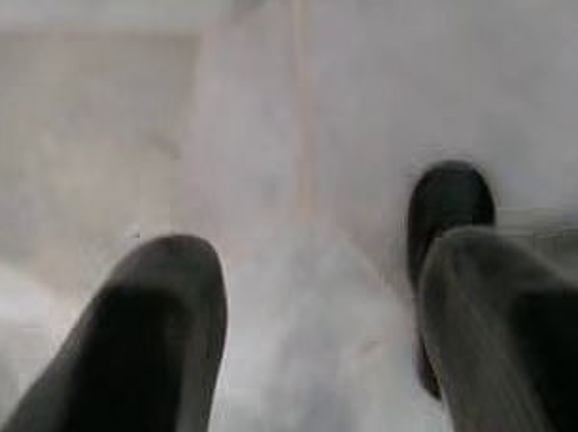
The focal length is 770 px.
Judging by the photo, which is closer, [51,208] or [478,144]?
[478,144]

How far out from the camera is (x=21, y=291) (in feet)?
2.429

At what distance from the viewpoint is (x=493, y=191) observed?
66.7 centimetres

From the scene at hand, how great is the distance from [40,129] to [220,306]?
2.207ft

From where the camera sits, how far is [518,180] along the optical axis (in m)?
0.663

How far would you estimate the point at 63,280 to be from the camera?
732 millimetres

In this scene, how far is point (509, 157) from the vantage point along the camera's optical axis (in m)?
0.664

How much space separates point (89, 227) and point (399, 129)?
30.3cm

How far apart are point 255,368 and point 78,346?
640 millimetres

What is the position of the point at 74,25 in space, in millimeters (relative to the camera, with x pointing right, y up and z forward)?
(-206, 183, 727)

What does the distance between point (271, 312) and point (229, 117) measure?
181 mm

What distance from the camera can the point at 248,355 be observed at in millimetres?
703

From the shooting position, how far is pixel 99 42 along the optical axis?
28.43 inches

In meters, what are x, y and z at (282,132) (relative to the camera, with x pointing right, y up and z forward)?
(-0.007, 0.075, 0.694)

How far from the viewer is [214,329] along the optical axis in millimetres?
101

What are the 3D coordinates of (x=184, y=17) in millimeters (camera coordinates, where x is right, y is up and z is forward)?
(-98, 184, 707)

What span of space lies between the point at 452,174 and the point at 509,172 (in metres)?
0.051

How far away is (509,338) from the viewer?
7.3 cm

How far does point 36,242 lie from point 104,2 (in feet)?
0.784
